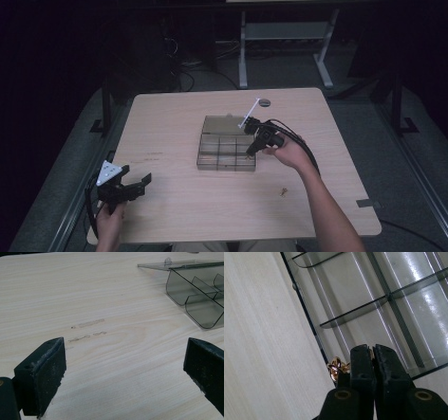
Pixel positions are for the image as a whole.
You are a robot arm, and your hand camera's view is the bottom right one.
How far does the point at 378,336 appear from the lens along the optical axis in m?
0.177

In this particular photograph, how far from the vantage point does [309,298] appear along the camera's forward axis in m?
0.191

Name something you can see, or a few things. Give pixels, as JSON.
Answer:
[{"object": "small gold trinket", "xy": [337, 369]}]

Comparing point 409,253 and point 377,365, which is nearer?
point 377,365

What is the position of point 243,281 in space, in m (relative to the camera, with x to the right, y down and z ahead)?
(-0.087, -0.051, 0.204)

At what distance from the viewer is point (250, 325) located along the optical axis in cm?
19.9

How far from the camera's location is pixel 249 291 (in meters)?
0.202

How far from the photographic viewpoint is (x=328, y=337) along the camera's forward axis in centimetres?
18.4

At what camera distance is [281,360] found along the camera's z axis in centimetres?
19.1

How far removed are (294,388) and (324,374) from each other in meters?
0.031

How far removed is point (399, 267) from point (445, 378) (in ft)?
0.337

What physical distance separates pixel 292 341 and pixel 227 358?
66mm

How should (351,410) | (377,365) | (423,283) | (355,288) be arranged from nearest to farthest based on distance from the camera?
(351,410), (377,365), (423,283), (355,288)

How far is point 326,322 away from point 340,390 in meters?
0.093

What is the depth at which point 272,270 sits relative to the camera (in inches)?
7.86

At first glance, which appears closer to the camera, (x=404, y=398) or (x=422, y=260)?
(x=404, y=398)

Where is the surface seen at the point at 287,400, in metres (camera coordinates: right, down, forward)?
(-0.044, 0.059, 0.187)

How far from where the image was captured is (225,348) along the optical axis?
201 mm
